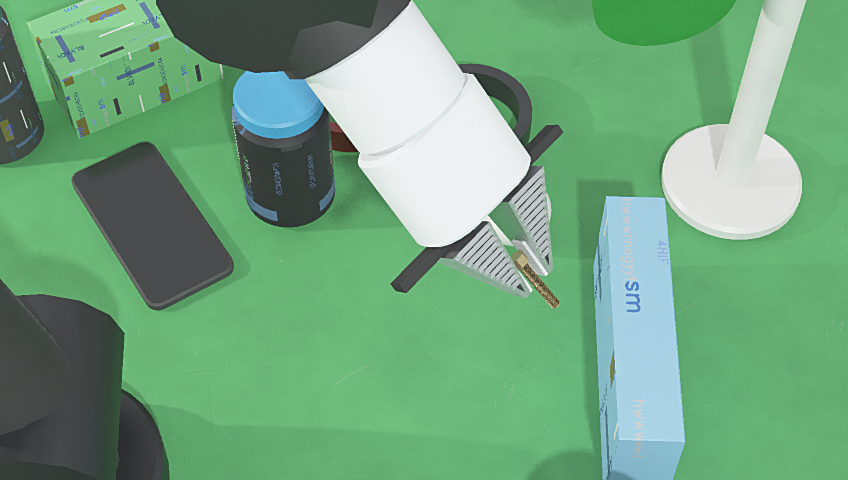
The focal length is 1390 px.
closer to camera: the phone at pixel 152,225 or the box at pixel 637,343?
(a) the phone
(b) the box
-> b
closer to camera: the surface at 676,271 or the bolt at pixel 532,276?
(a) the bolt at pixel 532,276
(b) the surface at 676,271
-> a
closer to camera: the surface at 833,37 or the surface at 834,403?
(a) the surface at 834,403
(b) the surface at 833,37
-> a
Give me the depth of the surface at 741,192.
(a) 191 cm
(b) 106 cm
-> b
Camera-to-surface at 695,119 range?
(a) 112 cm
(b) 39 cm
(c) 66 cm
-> a
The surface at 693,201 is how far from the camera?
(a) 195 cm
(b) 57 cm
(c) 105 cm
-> c
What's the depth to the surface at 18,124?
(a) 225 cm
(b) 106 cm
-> b
